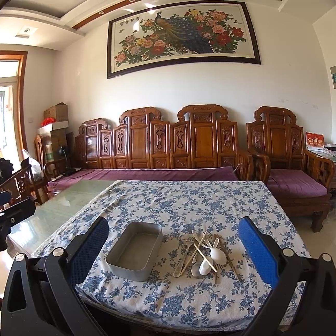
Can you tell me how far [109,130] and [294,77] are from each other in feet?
7.607

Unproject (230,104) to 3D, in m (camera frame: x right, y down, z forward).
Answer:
(0.642, -0.667, 1.470)

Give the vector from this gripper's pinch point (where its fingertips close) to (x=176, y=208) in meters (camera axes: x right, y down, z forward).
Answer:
(0.029, 0.142, 0.570)

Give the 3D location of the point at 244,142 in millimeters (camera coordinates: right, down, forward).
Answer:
(800, -277, 1527)

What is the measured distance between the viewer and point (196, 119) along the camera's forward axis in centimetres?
156.3

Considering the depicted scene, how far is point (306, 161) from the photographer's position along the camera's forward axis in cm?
118.6

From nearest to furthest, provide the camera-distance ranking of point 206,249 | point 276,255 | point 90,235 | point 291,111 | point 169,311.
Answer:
point 276,255 → point 90,235 → point 169,311 → point 206,249 → point 291,111

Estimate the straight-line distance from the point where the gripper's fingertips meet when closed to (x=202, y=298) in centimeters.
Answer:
31.6

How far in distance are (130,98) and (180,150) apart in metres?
0.868

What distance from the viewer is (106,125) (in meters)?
1.846

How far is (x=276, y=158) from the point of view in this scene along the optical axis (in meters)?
1.357

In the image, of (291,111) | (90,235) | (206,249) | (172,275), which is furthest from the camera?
(291,111)

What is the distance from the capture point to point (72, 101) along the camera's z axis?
192.2 cm

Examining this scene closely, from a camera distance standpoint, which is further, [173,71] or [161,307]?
[173,71]

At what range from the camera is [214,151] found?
153.7 centimetres

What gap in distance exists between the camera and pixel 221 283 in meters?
0.311

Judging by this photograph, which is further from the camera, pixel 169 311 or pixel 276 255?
pixel 169 311

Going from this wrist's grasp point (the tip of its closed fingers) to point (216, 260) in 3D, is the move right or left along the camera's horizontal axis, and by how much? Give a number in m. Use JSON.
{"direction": "right", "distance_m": 0.126}

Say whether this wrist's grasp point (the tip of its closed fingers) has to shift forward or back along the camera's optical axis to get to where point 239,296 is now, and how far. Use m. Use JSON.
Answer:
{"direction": "forward", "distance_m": 0.133}

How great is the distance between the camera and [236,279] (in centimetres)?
31.3

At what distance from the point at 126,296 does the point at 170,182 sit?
0.754 metres

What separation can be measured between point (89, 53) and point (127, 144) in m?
1.559

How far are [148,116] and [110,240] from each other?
1440 millimetres

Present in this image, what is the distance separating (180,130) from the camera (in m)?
1.618

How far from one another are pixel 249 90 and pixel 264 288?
169.2 cm

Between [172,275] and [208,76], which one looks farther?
[208,76]

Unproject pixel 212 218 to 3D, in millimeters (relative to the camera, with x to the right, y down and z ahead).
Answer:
(178, 201, 597)
